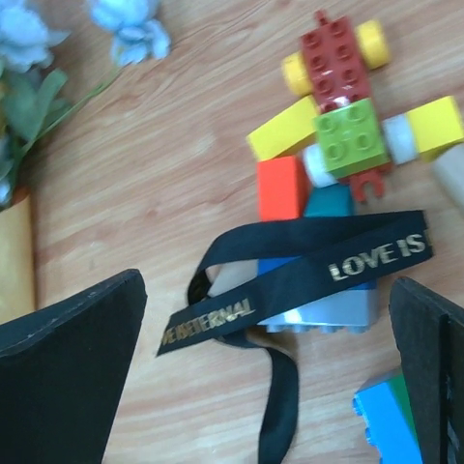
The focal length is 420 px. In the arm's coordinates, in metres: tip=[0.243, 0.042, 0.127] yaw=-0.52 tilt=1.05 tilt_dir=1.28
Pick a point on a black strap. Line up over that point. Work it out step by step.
Black strap: at (356, 248)
Going straight down, the gripper lands at: (328, 281)
Offset right in the image ≈ 0.016 m
Offset up in the image ≈ 0.017 m
Image right, in the arm's axes = (cos(yaw), sin(yaw)) = (cos(-0.52), sin(-0.52)) = (0.868, -0.497)
Image up, in the arm's axes = (-sin(yaw), cos(yaw)) = (0.497, 0.868)
Move = offset right × image right + offset up × image up = 0.016 × (0.868, -0.497) + 0.017 × (0.497, 0.868) = (0.022, 0.007) m
Target = tip + move = (0.243, 0.042) + (0.022, 0.007) = (0.265, 0.049) m
Distance to move = √(0.022² + 0.007²) = 0.023 m
Lined up already (within 0.02 m)? 0.023 ≥ 0.02, so no
